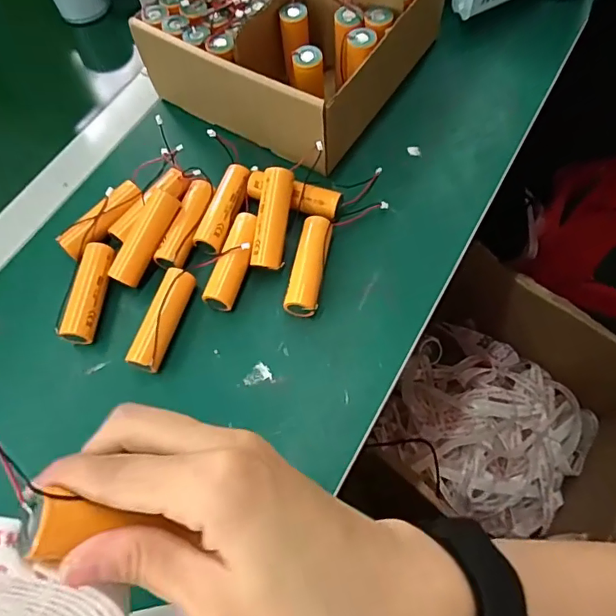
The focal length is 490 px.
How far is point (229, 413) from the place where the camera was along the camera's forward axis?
1.053 feet

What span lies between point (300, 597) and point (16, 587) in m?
0.091

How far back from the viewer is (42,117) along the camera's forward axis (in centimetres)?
67.8

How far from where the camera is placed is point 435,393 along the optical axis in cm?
85.5

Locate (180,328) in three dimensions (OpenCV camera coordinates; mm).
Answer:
(-89, 14, 344)

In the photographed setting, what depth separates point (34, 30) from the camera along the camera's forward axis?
664 millimetres

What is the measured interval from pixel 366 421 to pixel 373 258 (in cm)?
12.2

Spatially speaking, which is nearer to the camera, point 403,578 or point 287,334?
point 403,578

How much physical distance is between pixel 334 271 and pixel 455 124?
0.174 metres

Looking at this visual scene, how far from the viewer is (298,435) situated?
314 millimetres

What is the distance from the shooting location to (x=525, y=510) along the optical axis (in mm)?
802

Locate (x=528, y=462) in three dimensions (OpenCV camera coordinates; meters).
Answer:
(0.365, 0.256, 0.816)

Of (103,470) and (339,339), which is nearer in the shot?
(103,470)

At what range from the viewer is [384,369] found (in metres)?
0.327

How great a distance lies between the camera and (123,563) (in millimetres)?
154

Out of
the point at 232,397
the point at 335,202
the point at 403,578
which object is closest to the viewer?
the point at 403,578

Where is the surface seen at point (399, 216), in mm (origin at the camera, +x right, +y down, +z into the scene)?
(70, -70, 377)

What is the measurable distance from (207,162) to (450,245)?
216 mm

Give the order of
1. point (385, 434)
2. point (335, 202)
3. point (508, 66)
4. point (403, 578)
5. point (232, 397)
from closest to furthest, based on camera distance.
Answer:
point (403, 578), point (232, 397), point (335, 202), point (508, 66), point (385, 434)

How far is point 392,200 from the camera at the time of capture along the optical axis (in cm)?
38.1

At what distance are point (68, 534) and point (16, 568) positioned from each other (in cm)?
1.8

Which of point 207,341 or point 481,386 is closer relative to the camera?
point 207,341

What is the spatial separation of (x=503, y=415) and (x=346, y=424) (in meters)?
0.607
